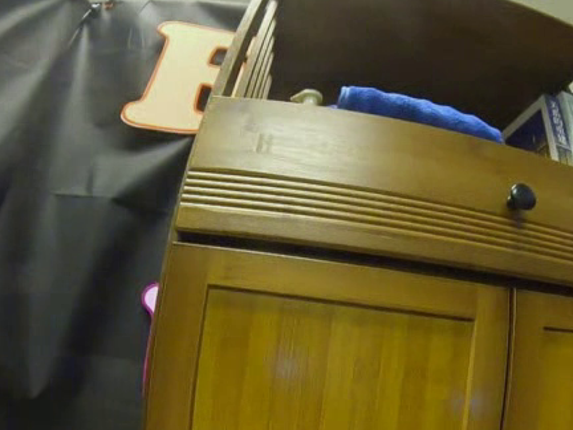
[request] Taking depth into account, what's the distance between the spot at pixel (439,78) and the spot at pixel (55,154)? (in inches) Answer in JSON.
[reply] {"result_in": 27.2}
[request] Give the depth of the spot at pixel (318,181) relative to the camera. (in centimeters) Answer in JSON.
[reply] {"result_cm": 32.5}
